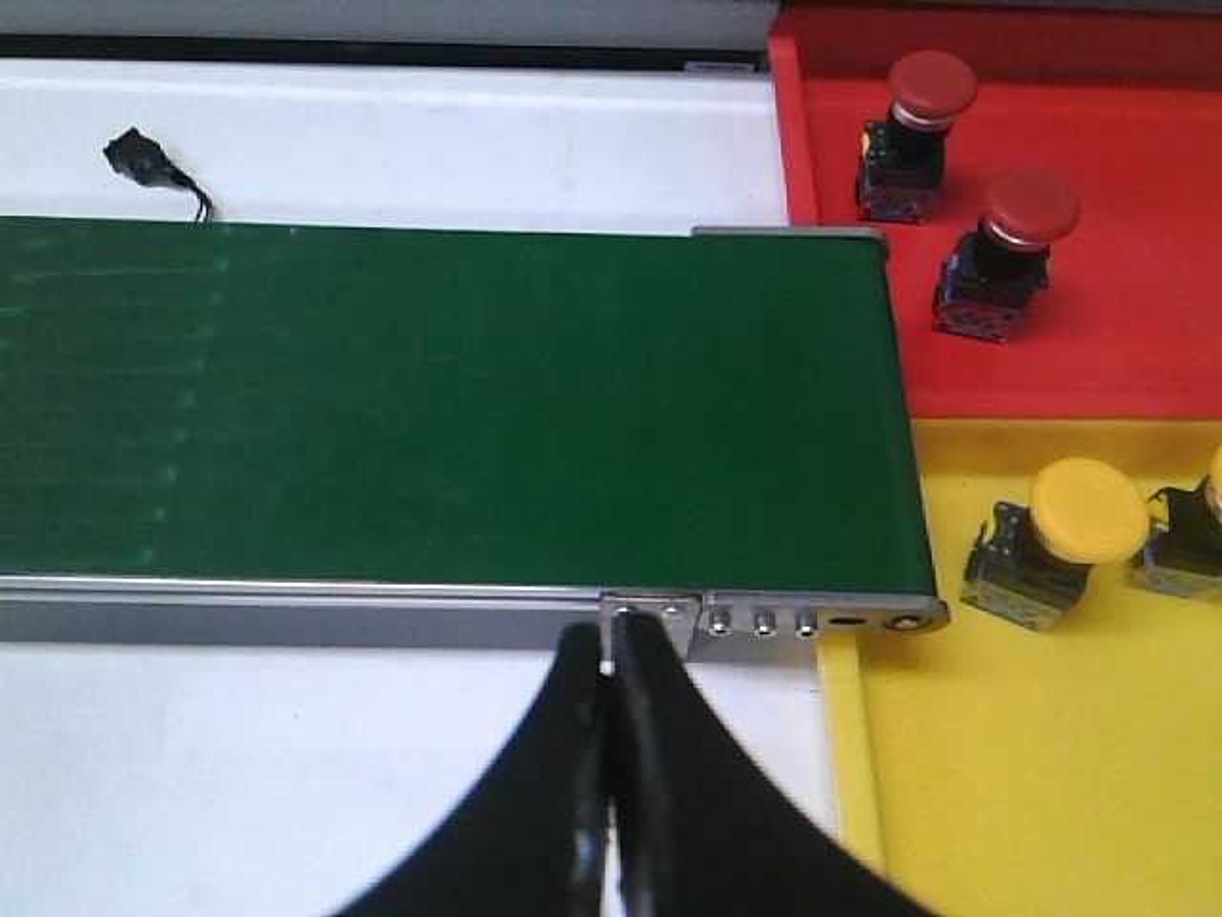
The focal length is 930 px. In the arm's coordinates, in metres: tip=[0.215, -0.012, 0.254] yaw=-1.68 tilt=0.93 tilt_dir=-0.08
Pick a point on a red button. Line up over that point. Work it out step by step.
Red button: at (930, 81)
Going straight down, the gripper lands at: (653, 913)
Error right in the image ≈ 0.135 m
Error up in the image ≈ 0.305 m
Image right, in the arm's axes = (cos(yaw), sin(yaw)) = (cos(-1.68), sin(-1.68)) = (-0.109, -0.994)
Image up, in the arm's axes = (-sin(yaw), cos(yaw)) = (0.994, -0.109)
Move = error right · image right + error up · image up = 0.135 · (-0.109, -0.994) + 0.305 · (0.994, -0.109) = (0.288, -0.167) m
Target = tip + move = (0.215, -0.012) + (0.288, -0.167) = (0.503, -0.179) m
Distance to move = √(0.288² + (-0.167)²) = 0.333 m
Lined up before the move (within 0.02 m)? 0.333 ≥ 0.02, so no
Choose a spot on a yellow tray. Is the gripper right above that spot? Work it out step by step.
Yellow tray: at (1024, 772)
Going straight down, the gripper lands at: (653, 913)
Error right in the image ≈ 0.134 m
Error up in the image ≈ 0.042 m
Image right, in the arm's axes = (cos(yaw), sin(yaw)) = (cos(-1.68), sin(-1.68)) = (-0.109, -0.994)
Image up, in the arm's axes = (-sin(yaw), cos(yaw)) = (0.994, -0.109)
Move = error right · image right + error up · image up = 0.134 · (-0.109, -0.994) + 0.042 · (0.994, -0.109) = (0.027, -0.138) m
Target = tip + move = (0.215, -0.012) + (0.027, -0.138) = (0.242, -0.150) m
Distance to move = √(0.027² + (-0.138)²) = 0.141 m
Lined up (within 0.02 m)? 0.141 ≥ 0.02, so no
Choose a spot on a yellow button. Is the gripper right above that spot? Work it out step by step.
Yellow button: at (1089, 511)
Going straight down, the gripper lands at: (653, 913)
Error right in the image ≈ 0.147 m
Error up in the image ≈ 0.104 m
Image right, in the arm's axes = (cos(yaw), sin(yaw)) = (cos(-1.68), sin(-1.68)) = (-0.109, -0.994)
Image up, in the arm's axes = (-sin(yaw), cos(yaw)) = (0.994, -0.109)
Move = error right · image right + error up · image up = 0.147 · (-0.109, -0.994) + 0.104 · (0.994, -0.109) = (0.087, -0.157) m
Target = tip + move = (0.215, -0.012) + (0.087, -0.157) = (0.302, -0.169) m
Distance to move = √(0.087² + (-0.157)²) = 0.179 m
Lined up (within 0.02 m)? 0.179 ≥ 0.02, so no
